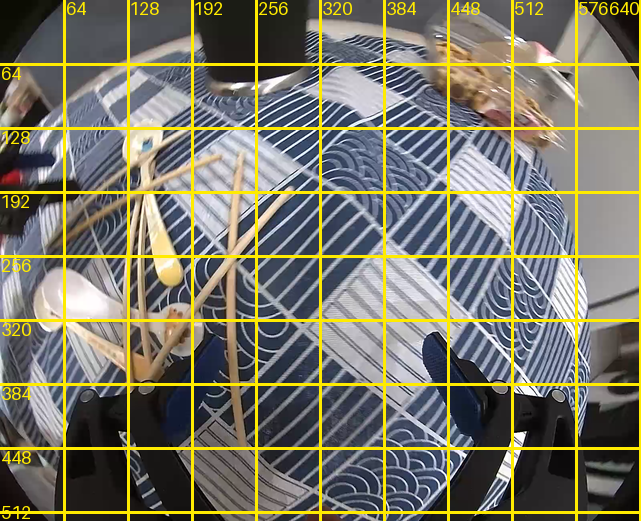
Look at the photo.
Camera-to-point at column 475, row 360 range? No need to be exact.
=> Around 5 inches.
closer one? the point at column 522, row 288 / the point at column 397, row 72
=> The point at column 522, row 288.
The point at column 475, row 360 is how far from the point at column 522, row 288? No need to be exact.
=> Around 3 inches.
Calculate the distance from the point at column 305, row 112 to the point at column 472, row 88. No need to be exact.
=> Around 8 inches.
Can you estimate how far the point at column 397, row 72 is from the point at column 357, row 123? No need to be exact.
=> Around 5 inches.
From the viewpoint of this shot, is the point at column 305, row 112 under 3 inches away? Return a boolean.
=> False
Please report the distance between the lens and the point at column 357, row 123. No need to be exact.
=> Around 7 inches.
